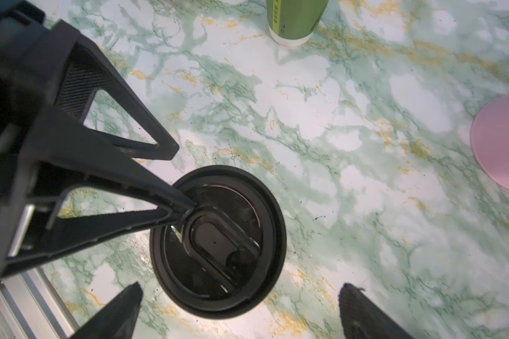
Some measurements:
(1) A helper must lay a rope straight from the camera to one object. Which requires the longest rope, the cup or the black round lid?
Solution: The cup.
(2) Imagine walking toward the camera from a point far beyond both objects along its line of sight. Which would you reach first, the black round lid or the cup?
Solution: The cup.
